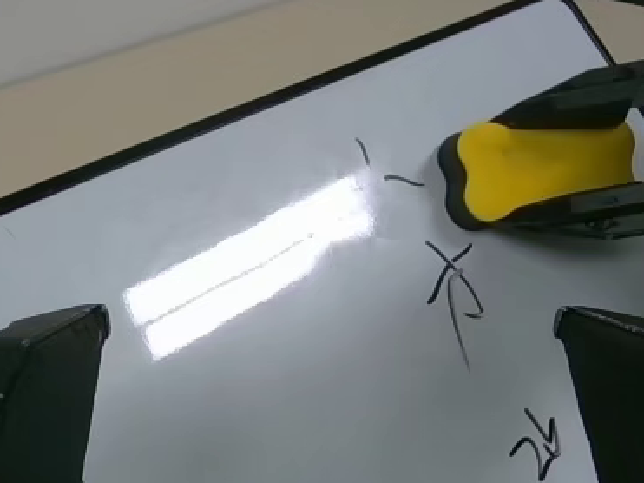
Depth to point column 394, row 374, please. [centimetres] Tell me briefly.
Point column 394, row 374 appears at a camera distance of 20.4 cm.
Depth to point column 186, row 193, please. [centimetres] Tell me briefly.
Point column 186, row 193 appears at a camera distance of 19.5 cm.
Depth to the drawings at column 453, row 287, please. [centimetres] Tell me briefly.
The drawings at column 453, row 287 appears at a camera distance of 22.5 cm.
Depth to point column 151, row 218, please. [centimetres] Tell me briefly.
Point column 151, row 218 appears at a camera distance of 18.7 cm.
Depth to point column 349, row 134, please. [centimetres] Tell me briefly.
Point column 349, row 134 appears at a camera distance of 23.1 cm.
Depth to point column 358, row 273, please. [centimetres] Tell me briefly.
Point column 358, row 273 appears at a camera distance of 21.2 cm.
